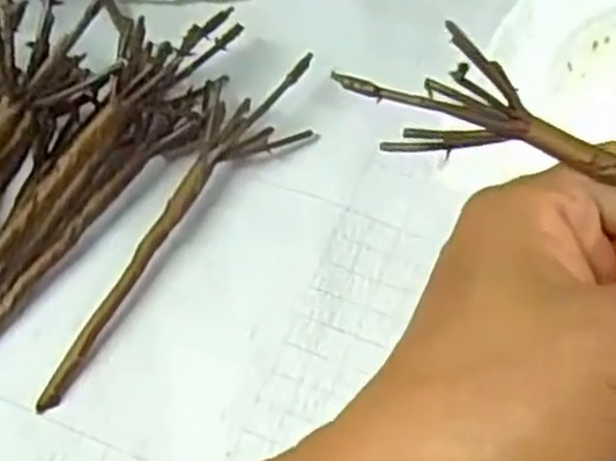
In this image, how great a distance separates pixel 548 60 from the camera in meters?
0.282

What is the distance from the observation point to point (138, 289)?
0.267 metres

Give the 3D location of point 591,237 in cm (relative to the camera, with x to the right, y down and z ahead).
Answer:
(6.4, 0.1, 17.4)

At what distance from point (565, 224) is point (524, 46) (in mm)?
133

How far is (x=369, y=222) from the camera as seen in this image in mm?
270

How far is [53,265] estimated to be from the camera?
27.3 centimetres

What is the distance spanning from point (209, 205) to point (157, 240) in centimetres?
2.1

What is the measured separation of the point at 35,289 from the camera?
272 mm

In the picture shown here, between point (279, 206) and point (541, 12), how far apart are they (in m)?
0.122

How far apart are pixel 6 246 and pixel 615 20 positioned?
0.227m

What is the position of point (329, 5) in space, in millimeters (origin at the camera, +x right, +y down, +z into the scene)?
(9, -85, 308)

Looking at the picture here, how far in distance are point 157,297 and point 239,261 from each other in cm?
2.9

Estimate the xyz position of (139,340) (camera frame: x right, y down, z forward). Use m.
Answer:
(-0.054, 0.036, 0.264)

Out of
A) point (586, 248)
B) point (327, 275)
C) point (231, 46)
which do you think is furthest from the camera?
point (231, 46)

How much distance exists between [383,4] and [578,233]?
164mm

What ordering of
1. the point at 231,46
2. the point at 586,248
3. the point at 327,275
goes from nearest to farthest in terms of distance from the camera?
the point at 586,248 → the point at 327,275 → the point at 231,46

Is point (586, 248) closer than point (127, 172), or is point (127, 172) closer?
point (586, 248)

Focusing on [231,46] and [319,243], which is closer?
[319,243]

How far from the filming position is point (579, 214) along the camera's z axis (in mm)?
173

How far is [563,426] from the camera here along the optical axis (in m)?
0.143

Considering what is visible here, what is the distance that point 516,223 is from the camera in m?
0.172

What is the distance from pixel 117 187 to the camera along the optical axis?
0.921 feet

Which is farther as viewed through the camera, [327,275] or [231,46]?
[231,46]
